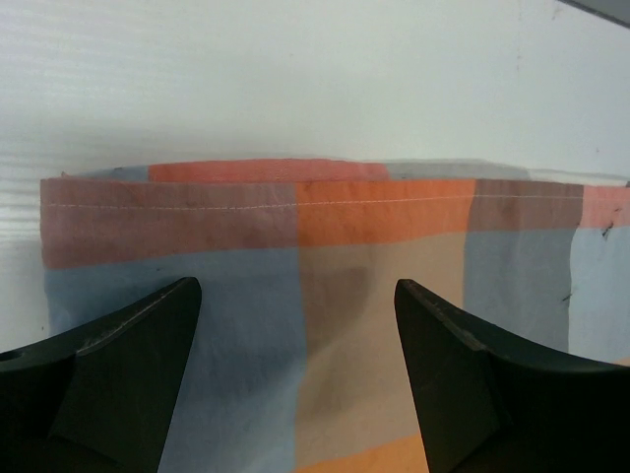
Q1. From the tips of the fingers, how far is it to the cloth located at column 298, row 248?
A1. 24 mm

